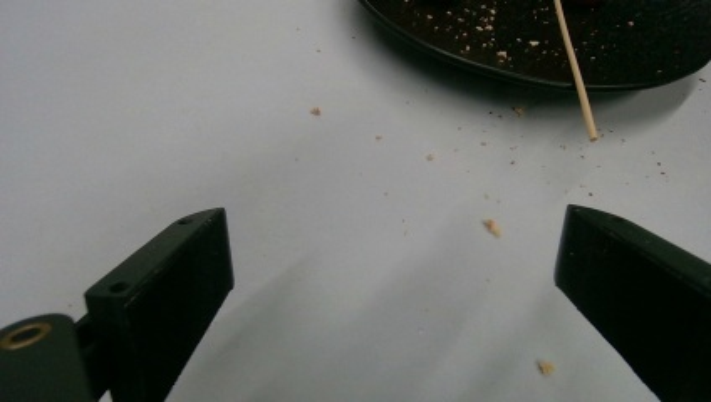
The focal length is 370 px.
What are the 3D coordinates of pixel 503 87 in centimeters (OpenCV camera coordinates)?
(7.6, -5.8, 18.6)

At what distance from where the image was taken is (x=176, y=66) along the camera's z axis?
182 millimetres

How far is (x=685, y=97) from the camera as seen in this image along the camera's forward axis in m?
0.189

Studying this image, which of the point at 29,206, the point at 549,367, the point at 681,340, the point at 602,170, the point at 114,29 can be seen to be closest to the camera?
the point at 681,340

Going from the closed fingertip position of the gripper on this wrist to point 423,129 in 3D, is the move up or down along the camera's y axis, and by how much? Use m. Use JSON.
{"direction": "up", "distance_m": 0.040}

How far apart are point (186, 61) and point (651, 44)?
241 mm

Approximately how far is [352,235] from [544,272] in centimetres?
6.9

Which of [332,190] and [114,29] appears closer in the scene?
[332,190]

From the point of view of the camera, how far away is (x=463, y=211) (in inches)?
5.58

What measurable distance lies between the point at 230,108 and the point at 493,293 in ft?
0.446

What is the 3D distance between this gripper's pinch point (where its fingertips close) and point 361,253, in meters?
0.021

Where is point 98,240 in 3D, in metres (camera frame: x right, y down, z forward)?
(-0.091, 0.014, 0.128)

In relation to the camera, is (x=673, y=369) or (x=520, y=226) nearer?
(x=673, y=369)

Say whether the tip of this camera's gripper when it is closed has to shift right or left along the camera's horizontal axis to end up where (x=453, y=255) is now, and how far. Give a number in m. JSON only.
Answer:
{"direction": "right", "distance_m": 0.026}

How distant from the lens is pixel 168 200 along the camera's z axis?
0.453 ft

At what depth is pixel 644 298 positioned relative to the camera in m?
0.069

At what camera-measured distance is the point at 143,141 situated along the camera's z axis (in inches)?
6.07

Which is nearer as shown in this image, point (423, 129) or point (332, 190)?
point (332, 190)

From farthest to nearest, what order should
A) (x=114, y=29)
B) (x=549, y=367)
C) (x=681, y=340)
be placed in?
(x=114, y=29), (x=549, y=367), (x=681, y=340)

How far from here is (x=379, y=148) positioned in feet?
0.519

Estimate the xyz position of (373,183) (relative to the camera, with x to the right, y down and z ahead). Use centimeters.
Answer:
(0.7, -0.7, 14.7)

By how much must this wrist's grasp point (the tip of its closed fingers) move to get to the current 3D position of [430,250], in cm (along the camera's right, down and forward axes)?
(1.7, 1.0, 1.8)

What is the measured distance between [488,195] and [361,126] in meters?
0.063

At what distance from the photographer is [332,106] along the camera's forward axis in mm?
171

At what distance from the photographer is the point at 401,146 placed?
15.9 centimetres

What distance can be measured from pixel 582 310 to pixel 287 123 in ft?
0.428
